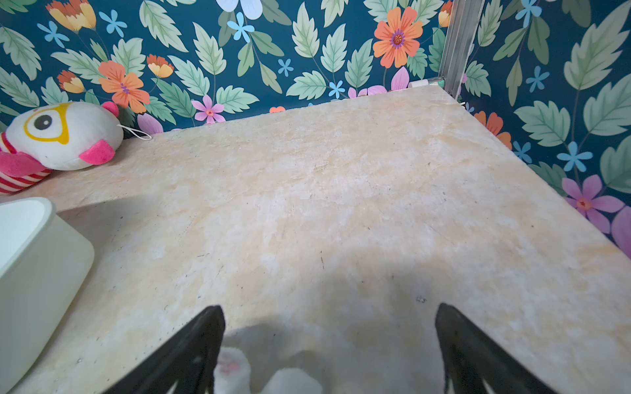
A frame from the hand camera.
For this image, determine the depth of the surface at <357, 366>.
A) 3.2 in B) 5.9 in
B)

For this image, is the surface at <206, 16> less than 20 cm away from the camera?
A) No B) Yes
A)

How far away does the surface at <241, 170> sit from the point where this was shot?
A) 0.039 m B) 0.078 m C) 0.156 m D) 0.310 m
D)

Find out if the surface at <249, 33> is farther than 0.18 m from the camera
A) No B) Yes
B)

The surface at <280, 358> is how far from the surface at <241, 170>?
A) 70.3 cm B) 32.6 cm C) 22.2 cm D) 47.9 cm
C)

